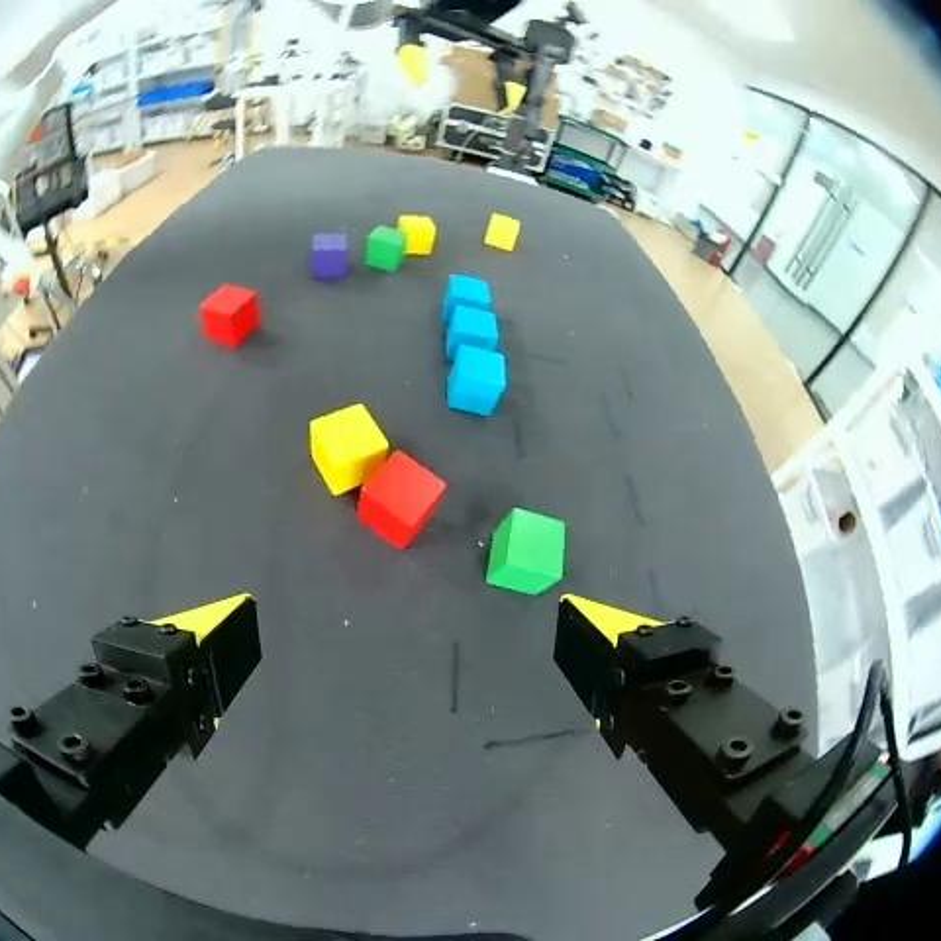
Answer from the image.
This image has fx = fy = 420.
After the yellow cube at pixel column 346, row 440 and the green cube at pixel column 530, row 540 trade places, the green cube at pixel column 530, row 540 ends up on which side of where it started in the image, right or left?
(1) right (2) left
2

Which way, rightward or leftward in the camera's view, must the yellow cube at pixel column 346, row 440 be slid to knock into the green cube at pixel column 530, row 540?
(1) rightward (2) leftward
1

